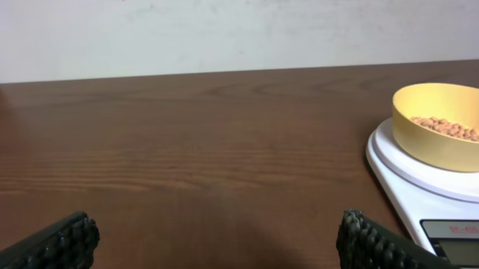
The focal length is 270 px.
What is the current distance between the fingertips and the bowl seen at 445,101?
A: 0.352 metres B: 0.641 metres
A

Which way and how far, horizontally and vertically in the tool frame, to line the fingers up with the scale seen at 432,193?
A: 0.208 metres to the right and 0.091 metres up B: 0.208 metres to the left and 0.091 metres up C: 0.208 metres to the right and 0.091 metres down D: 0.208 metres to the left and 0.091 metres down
C

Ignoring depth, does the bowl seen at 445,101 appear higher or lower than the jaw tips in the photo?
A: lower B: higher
B

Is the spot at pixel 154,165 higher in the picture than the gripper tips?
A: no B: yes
B

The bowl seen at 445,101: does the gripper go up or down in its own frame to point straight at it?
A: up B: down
B

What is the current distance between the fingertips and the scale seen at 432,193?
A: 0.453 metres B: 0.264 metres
B

